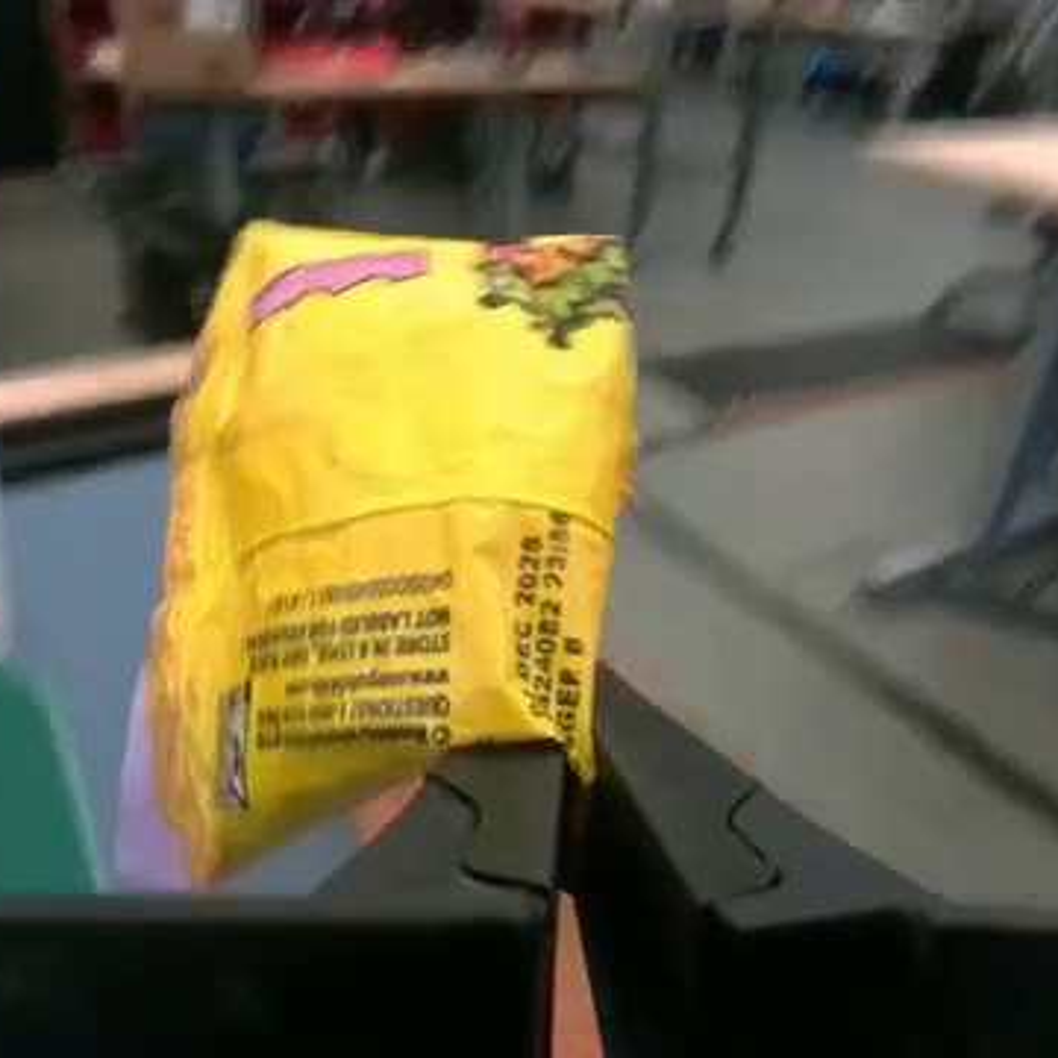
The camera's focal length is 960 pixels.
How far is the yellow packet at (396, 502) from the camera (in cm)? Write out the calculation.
Real size ~ 5.9 cm
Opposite edges: (369, 796), (422, 240)
Size in pixels = sqrt((422 - 369)**2 + (796 - 240)**2) = 559 px
Depth = focal length * real size / size in pixels = 960 * 5.9 / 559 = 10.1 cm
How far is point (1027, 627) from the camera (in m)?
1.963
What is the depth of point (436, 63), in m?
3.104
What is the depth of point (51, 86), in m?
3.812
